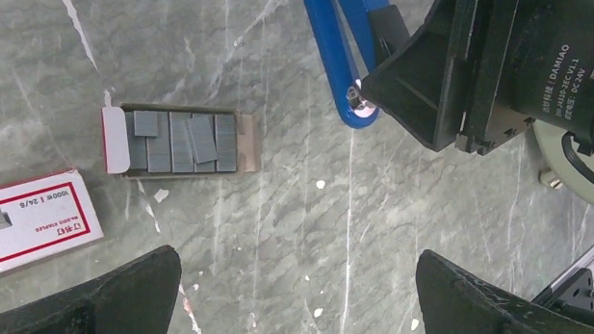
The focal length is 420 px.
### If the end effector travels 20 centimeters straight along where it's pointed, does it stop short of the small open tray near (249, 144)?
No.

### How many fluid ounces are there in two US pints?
32 fluid ounces

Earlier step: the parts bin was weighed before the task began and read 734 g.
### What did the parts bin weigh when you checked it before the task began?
734 g

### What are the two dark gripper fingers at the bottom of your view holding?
They aren't holding anything; there is only bare tabletop between them.

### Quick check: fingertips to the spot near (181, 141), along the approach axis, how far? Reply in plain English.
Estimated 10.0 centimeters.

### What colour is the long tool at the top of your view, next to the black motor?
Blue

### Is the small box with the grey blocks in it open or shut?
It is open, with the grey pieces inside showing.

